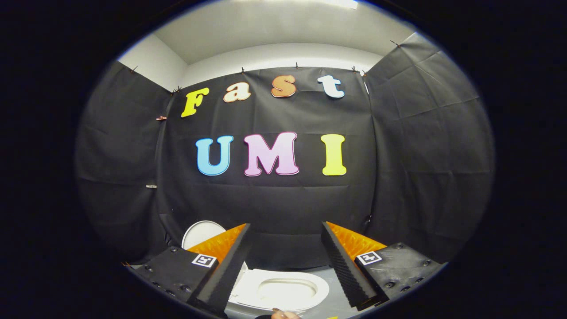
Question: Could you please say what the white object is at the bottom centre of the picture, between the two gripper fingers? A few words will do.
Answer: A toilet with an open seat

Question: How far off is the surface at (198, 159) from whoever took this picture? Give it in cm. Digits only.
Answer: 90.8

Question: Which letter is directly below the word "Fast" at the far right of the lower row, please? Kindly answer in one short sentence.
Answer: The letter "I" is at the right end of the lower row, next to the "M".

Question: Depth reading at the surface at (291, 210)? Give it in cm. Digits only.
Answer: 80.7

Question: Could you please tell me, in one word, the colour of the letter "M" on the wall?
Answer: Pink

